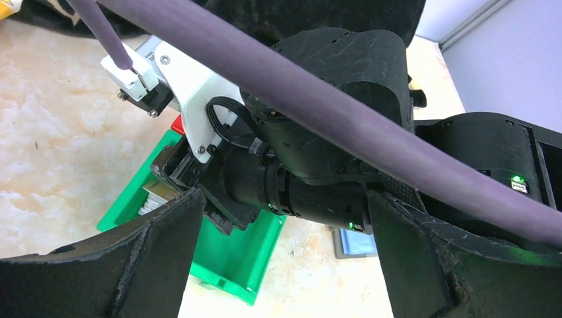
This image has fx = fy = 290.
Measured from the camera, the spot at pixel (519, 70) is 72.0 cm away.
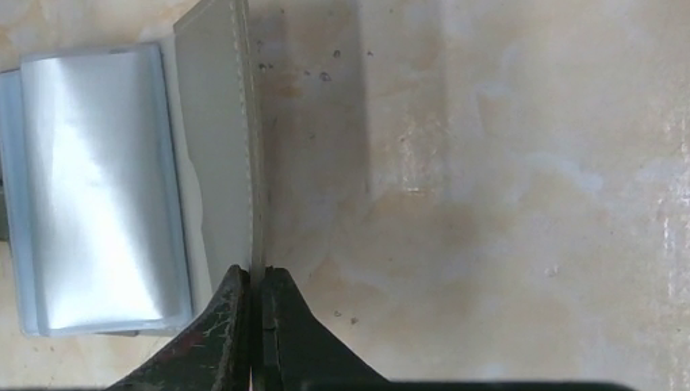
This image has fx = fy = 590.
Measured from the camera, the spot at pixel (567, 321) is 16.5 cm away.
